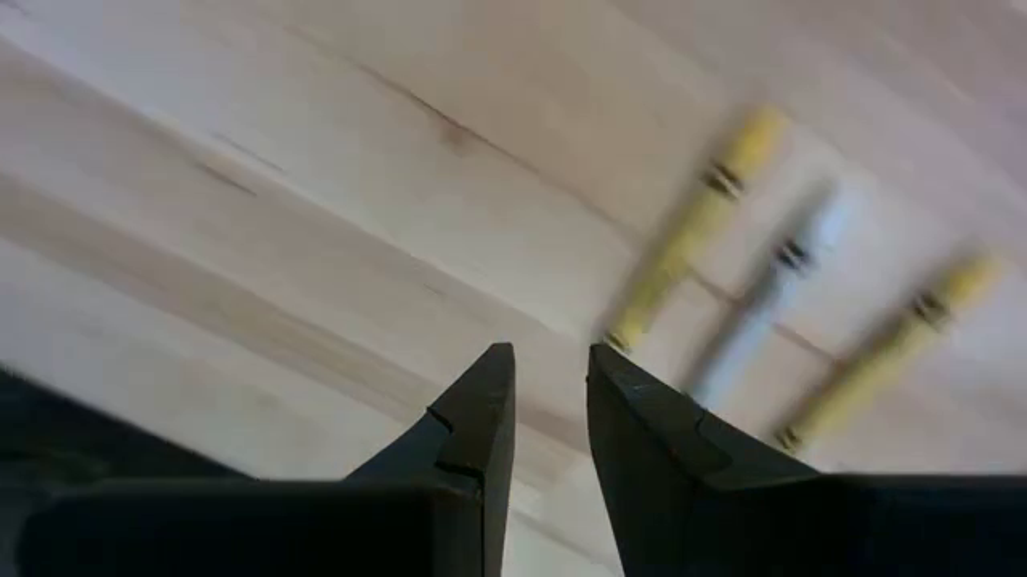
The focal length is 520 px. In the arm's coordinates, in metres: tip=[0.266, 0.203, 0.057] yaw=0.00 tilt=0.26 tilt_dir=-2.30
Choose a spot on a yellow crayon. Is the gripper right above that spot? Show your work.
Yellow crayon: pixel (910, 335)
Where the gripper would land: (580, 246)
Error right in the picture ~ 0.104 m
Error up in the picture ~ -0.024 m
Picture right, in the arm's axes = (cos(yaw), sin(yaw)) = (cos(0.00), sin(0.00)) = (1.000, 0.000)
Picture up, in the arm's axes = (-sin(yaw), cos(yaw)) = (0.000, 1.000)
Move = error right * picture right + error up * picture up = 0.104 * (1.000, 0.000) + (-0.024) * (0.000, 1.000) = (0.104, -0.024) m
Target = tip + move = (0.266, 0.203) + (0.104, -0.024) = (0.370, 0.179) m
Distance to move = sqrt(0.104**2 + (-0.024)**2) = 0.107 m
Lined up (within 0.02 m)? 0.107 >= 0.02, so no
